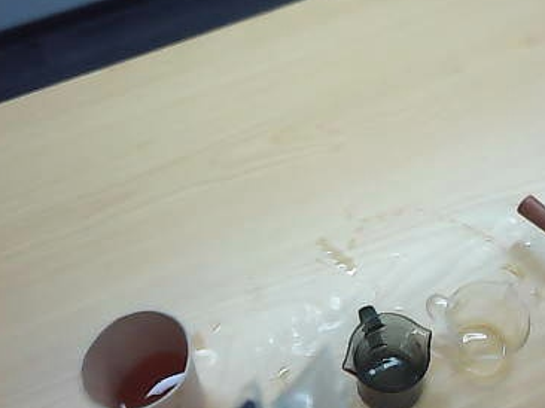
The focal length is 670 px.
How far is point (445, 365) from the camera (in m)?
0.536
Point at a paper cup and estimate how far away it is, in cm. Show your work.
Location: (145, 335)
Opposite edges: (97, 337), (202, 402)
Apparent size = sqrt((202 - 97)^2 + (402 - 337)^2) = 123 px
True size: about 9.2 cm
Depth = focal length * true size / apparent size = 670 * 9.2 / 123 = 50.1 cm
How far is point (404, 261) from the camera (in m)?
0.597
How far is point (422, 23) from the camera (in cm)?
78.9
